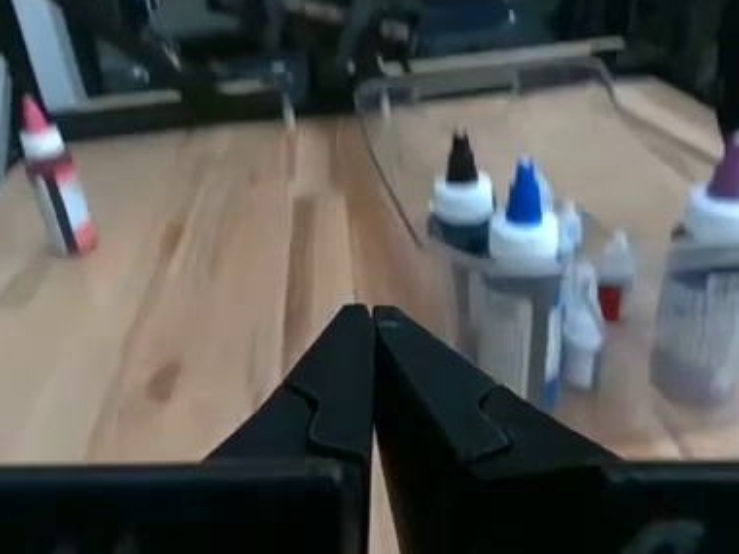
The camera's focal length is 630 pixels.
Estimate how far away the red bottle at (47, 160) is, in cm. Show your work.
Real span ≈ 12.5 cm
Opposite edges: (26, 96), (79, 254)
Span in the image = √((79 - 26)² + (254 - 96)²) = 167 px
Distance = focal length · real span / span in the image = 630 · 12.5 / 167 = 47.2 cm
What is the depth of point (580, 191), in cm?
48.9
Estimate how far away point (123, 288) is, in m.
0.438
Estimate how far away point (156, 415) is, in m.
0.324
